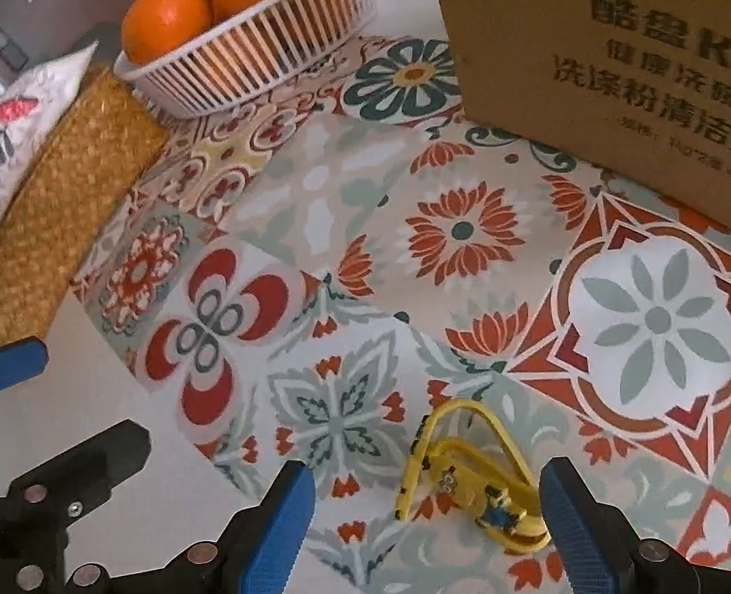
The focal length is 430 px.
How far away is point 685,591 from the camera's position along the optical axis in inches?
1.78

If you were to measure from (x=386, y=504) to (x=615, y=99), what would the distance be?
0.592 feet

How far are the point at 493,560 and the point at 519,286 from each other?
10.5 centimetres

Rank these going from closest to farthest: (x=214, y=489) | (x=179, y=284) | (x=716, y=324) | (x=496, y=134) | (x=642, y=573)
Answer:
(x=642, y=573) → (x=716, y=324) → (x=214, y=489) → (x=496, y=134) → (x=179, y=284)

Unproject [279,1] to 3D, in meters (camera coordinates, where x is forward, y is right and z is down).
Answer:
(0.233, -0.064, -0.198)

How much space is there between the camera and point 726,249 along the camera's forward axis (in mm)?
138

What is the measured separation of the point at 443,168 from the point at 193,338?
0.507 feet

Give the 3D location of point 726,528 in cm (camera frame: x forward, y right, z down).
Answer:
(9.5, 12.7, 7.9)

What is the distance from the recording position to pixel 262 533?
81mm

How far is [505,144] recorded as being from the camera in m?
0.201

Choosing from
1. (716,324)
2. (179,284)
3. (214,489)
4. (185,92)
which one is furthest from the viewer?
(185,92)

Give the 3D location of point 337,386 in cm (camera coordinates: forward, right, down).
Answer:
(17.4, -1.2, 3.7)

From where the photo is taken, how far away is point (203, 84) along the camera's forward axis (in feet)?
0.918

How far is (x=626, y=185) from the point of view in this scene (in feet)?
0.553

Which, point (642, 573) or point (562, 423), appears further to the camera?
point (562, 423)

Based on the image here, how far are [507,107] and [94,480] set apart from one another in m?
0.220

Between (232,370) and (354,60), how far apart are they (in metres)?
0.232

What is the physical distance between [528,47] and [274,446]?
7.67 inches

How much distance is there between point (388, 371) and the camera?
0.169m

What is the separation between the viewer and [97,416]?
22.3 centimetres

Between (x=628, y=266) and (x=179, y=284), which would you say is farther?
(x=179, y=284)

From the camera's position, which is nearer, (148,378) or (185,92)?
(148,378)

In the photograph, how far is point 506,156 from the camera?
0.647 ft
